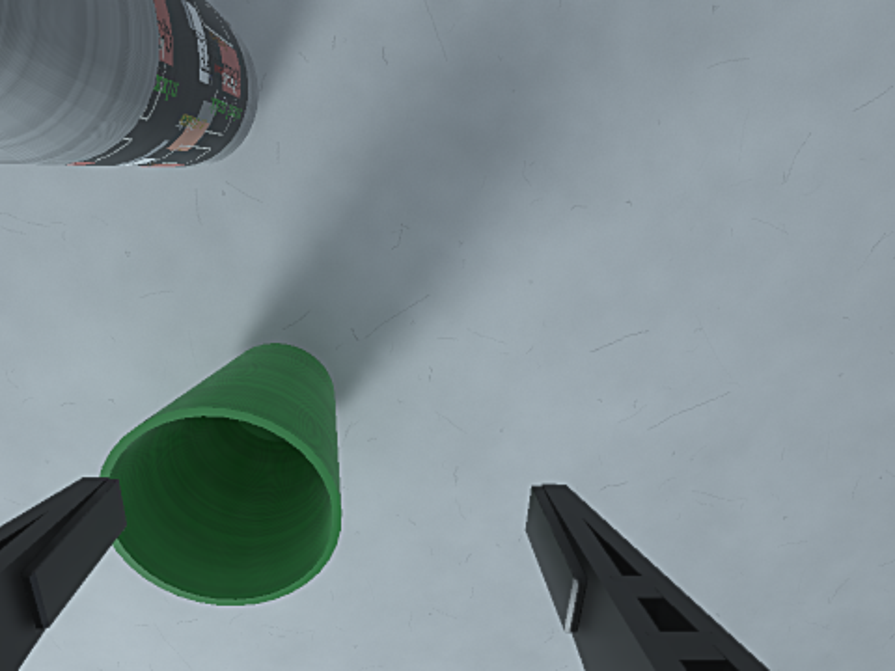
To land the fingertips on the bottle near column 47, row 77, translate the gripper 54 millimetres left, 76 millimetres up and 30 millimetres forward.
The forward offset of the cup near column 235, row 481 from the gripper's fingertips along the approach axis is 110 millimetres.
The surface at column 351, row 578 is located 224 millimetres from the end effector's fingertips.
